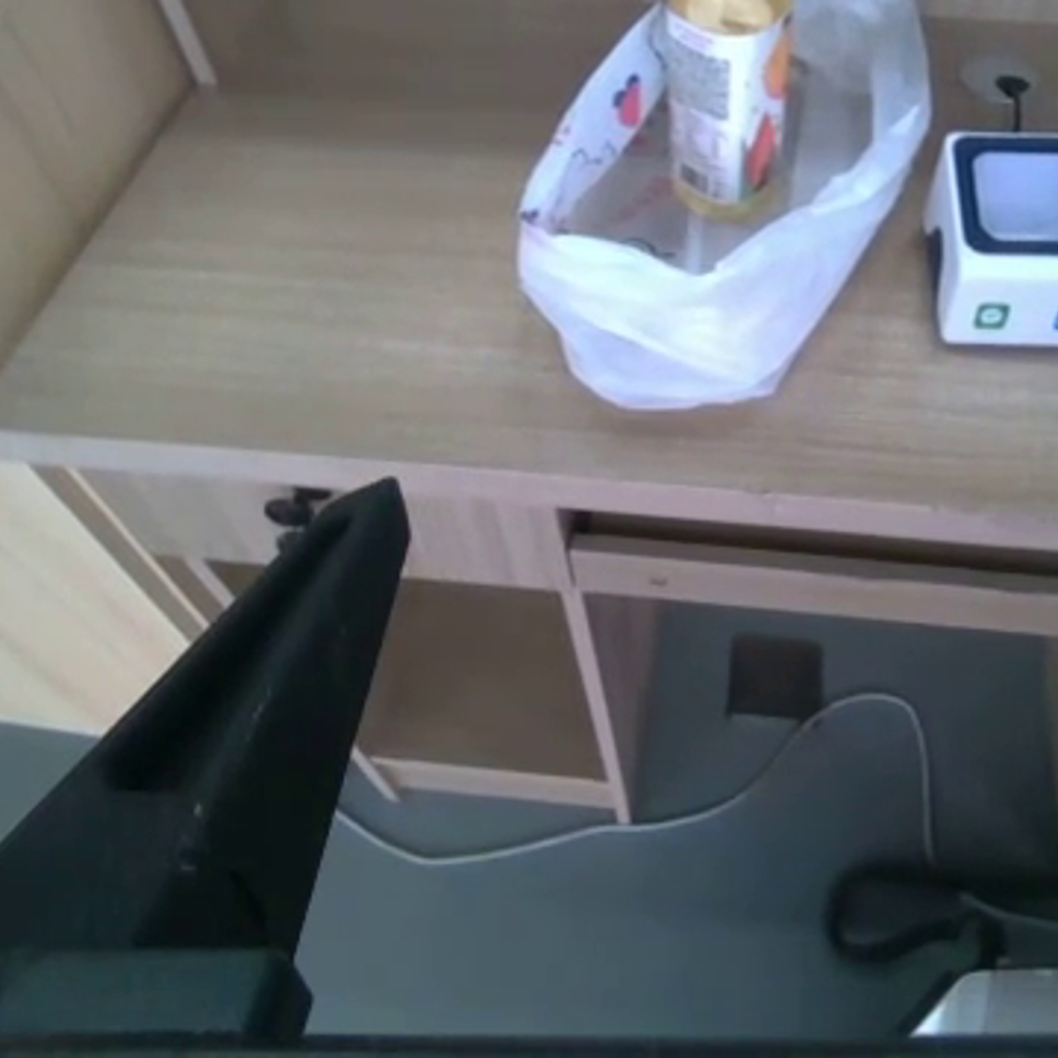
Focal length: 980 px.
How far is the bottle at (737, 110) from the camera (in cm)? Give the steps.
Actual size ≈ 6.9 cm
Opposite edges: (671, 110), (786, 110)
Size in pixels = 786 - 671 = 115 px
Depth = focal length × actual size / size in pixels = 980 × 6.9 / 115 = 58.8 cm
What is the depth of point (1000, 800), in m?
1.151
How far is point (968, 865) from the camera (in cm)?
111.0
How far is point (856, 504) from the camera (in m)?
0.511
